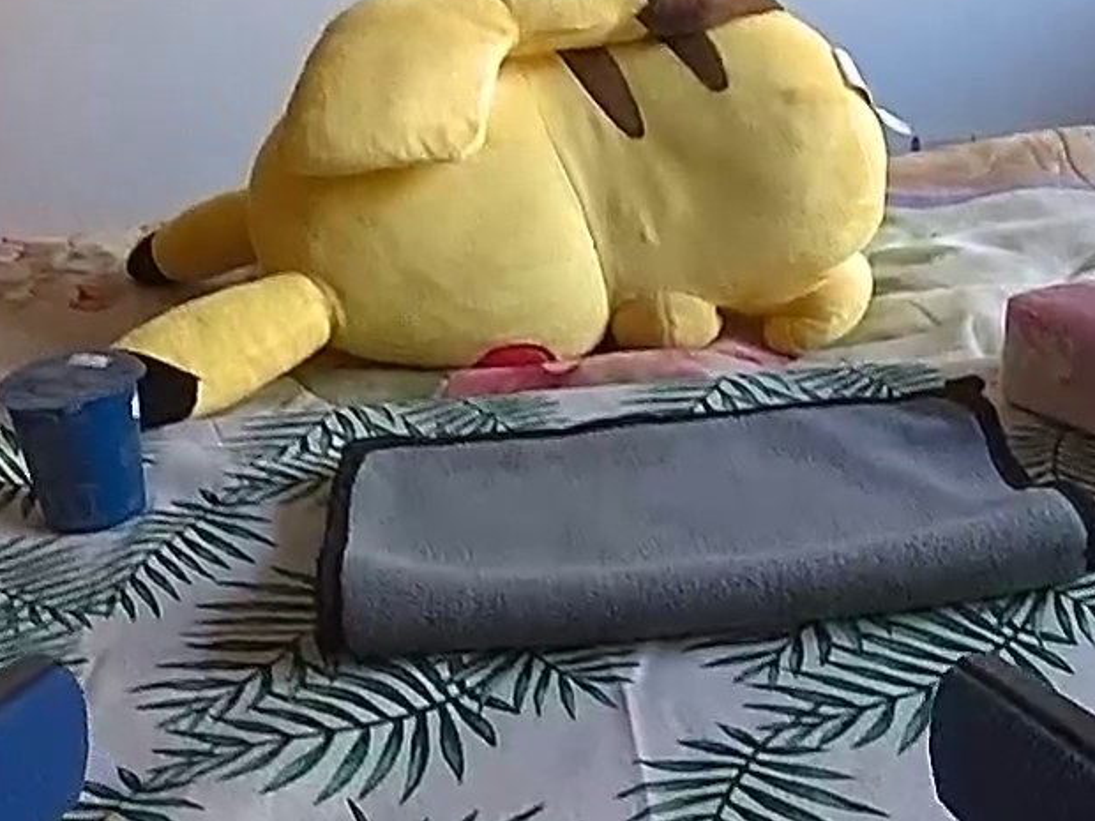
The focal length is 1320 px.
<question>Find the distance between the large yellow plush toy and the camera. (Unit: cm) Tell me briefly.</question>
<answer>Depth: 76.1 centimetres.</answer>
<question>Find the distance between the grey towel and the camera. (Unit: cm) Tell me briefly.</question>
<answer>Depth: 51.4 centimetres.</answer>
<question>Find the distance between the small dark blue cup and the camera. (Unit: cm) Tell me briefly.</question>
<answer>Depth: 55.4 centimetres.</answer>
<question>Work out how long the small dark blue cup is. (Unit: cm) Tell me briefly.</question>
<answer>Roughly 8.1 centimetres.</answer>
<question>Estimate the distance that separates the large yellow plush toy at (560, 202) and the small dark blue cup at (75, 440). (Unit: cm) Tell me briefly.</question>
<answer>I get 32.7 centimetres.</answer>
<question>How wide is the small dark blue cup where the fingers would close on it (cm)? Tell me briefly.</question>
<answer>Maybe 5.5 centimetres.</answer>
